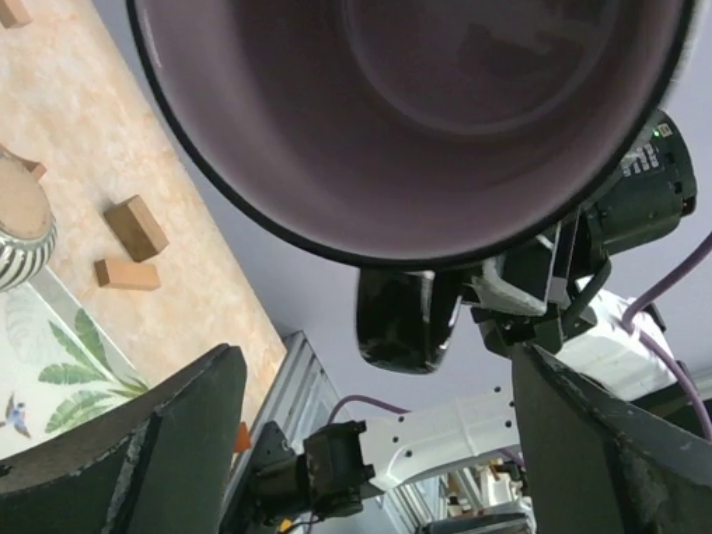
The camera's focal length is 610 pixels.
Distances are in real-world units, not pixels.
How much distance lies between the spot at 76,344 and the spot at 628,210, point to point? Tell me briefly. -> The distance is about 435 millimetres.
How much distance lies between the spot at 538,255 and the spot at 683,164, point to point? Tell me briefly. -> The distance is about 117 millimetres.
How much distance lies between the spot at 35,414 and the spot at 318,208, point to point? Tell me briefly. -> The distance is about 415 millimetres.
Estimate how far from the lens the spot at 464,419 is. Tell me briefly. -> I'd estimate 586 millimetres.
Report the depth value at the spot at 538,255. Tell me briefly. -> The spot at 538,255 sits about 212 millimetres away.
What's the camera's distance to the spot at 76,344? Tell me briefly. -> Its depth is about 508 millimetres.
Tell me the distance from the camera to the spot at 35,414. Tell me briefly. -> 445 millimetres.
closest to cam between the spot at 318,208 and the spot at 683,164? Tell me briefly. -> The spot at 318,208, by the look of it.
